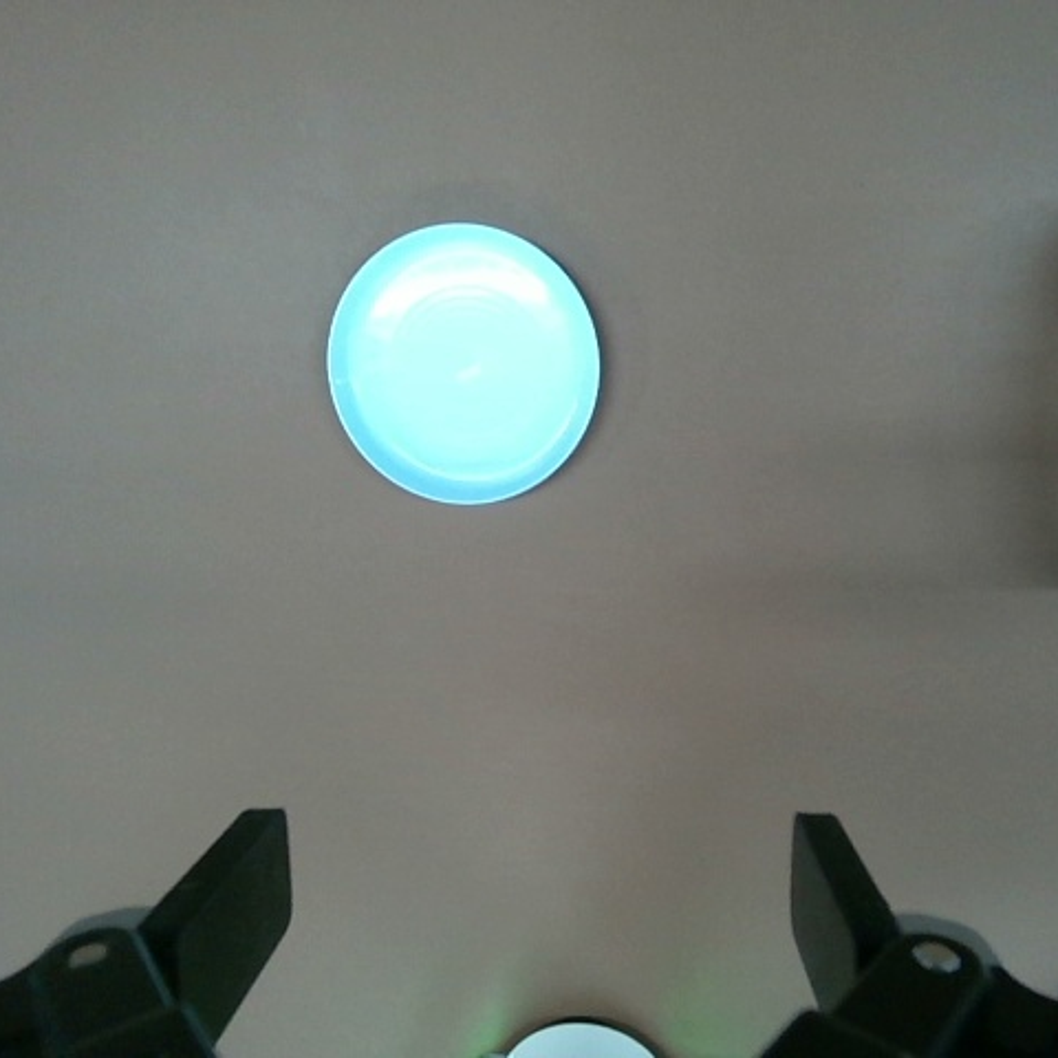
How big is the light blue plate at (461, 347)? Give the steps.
Real size ≈ 18.6 cm
Edges: (463, 223), (463, 503)
Apparent size = 503 − 223 = 280 px
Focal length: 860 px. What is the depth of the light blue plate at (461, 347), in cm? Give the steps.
Distance from the camera = focal length × real size / apparent size = 860 × 18.6 / 280 = 57.1 cm
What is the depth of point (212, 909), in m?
0.120
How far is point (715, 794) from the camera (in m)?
0.649
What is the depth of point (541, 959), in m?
0.694
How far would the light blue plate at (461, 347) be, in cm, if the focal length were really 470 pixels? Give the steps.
Distance from the camera = focal length × real size / apparent size = 470 × 18.6 / 280 = 31.2 cm
